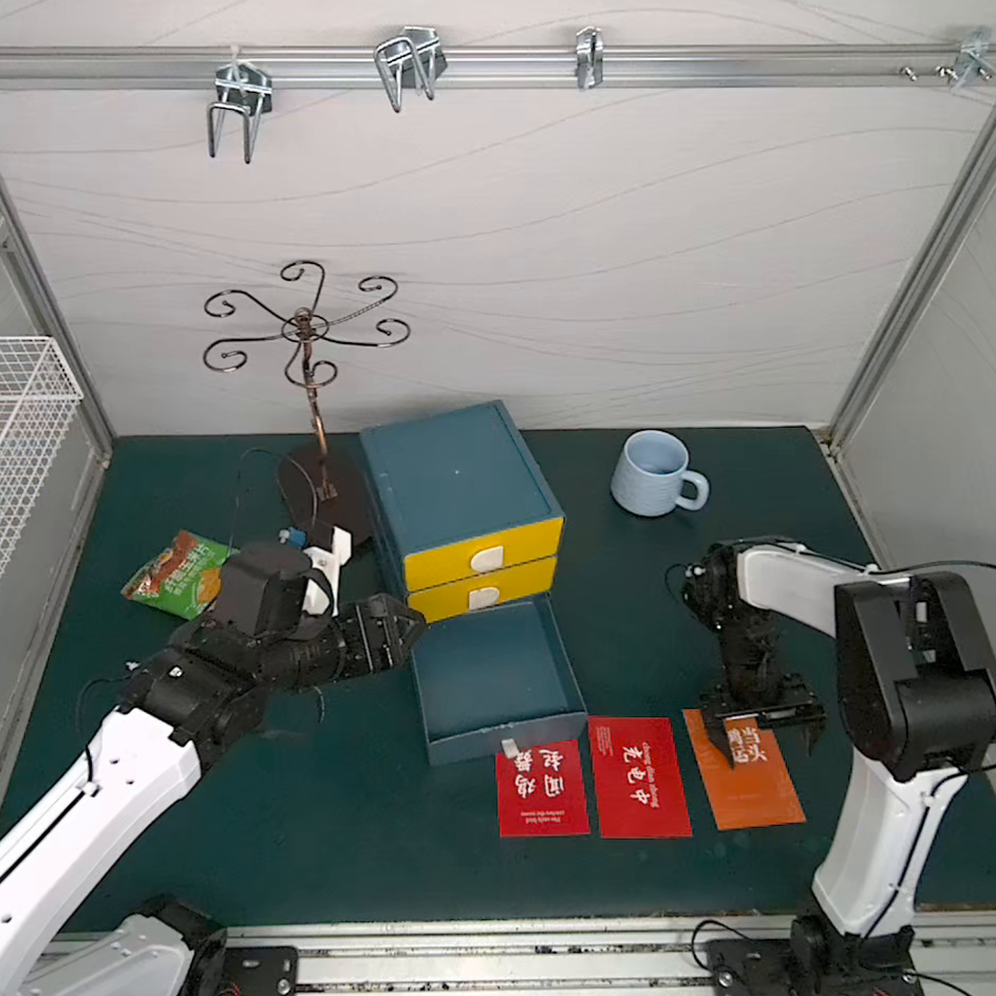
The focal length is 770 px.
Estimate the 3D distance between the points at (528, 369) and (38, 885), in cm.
94.5
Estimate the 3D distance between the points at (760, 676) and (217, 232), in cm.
84.6
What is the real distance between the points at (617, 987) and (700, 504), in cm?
62.4
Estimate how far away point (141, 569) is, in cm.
103.8
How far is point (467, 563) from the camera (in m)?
0.848
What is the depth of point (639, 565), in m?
0.936
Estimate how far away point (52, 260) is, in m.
1.015
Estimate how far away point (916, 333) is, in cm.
109.5
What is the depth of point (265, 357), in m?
0.857
